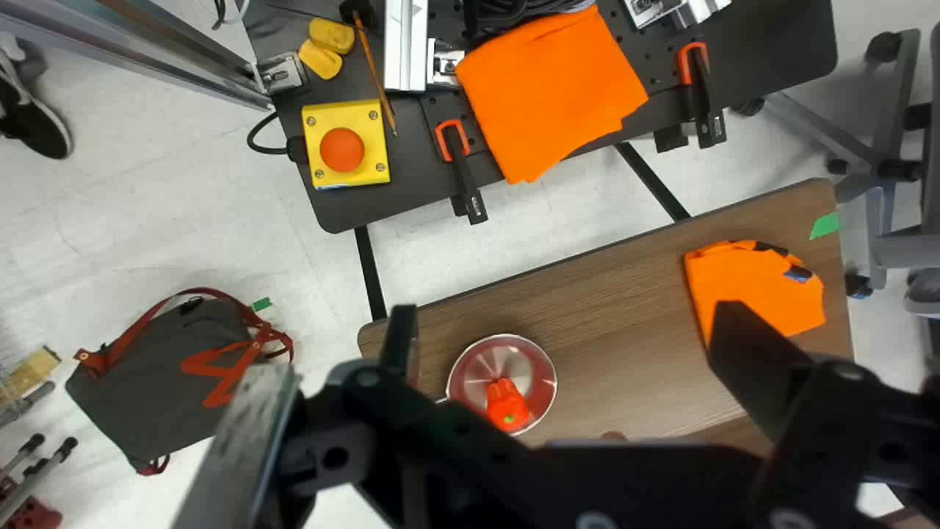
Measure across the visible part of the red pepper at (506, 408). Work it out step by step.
Actual size: about 7.2 cm
Edges: (489, 383), (522, 430)
Size in the image = sqrt((522 - 489)^2 + (430 - 383)^2) = 57 px
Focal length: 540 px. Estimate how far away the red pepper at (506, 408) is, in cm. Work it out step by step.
Depth = focal length * actual size / size in the image = 540 * 7.2 / 57 = 68.2 cm
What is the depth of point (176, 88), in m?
1.201
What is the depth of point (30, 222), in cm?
122.5
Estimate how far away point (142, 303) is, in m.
1.304
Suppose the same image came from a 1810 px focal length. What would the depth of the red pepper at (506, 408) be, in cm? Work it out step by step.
Depth = focal length * actual size / size in the image = 1810 * 7.2 / 57 = 228.6 cm
